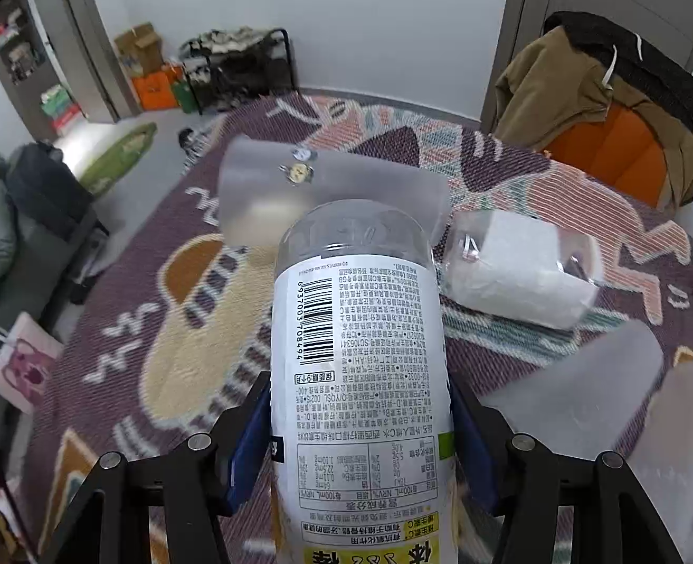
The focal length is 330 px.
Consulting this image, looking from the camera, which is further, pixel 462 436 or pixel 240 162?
pixel 240 162

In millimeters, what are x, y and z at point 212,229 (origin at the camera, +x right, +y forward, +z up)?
(-120, 273, 48)

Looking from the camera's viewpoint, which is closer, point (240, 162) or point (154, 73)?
point (240, 162)

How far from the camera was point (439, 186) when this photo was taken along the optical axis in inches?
8.45

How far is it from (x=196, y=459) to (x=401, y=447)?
53 millimetres

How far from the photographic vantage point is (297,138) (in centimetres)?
31.4

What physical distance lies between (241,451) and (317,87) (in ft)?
6.289

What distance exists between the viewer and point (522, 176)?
251 millimetres

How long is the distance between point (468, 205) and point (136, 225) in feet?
5.179

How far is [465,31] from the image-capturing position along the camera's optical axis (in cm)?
103.9

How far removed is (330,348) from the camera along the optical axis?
0.290 ft

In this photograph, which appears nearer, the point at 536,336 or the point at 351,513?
the point at 351,513

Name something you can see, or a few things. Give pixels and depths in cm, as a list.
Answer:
- cup (322, 191): 20.3 cm
- bottle (360, 380): 8.3 cm
- wrapped white roll (518, 270): 17.2 cm

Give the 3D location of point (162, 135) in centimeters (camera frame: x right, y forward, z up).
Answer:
(-120.6, 172.3, 96.6)

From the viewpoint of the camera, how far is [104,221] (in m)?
1.386

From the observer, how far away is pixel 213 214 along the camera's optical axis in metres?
0.282

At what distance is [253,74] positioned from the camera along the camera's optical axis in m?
1.403
